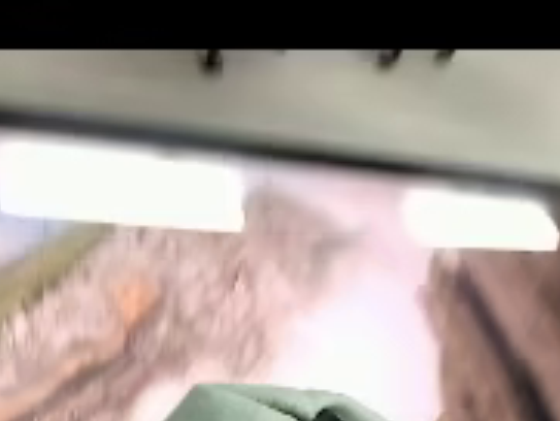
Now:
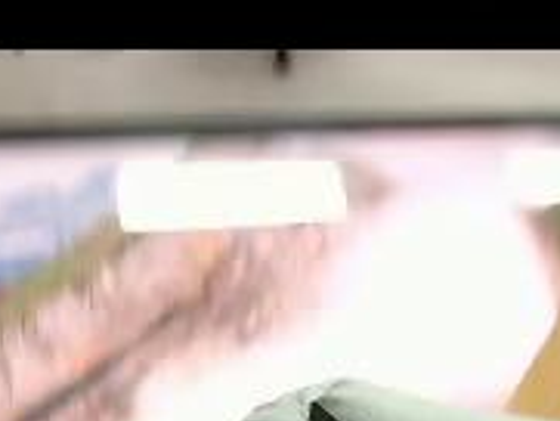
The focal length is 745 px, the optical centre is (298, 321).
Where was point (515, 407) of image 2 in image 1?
out of view
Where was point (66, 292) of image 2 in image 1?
out of view
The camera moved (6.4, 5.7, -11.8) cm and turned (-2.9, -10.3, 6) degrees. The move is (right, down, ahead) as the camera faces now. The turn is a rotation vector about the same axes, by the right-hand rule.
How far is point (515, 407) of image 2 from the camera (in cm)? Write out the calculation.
Match in image 1: out of view, so can't triangulate
Estimated depth: about 72.7 cm
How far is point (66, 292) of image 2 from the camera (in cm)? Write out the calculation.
Match in image 1: out of view, so can't triangulate
Estimated depth: about 70.4 cm
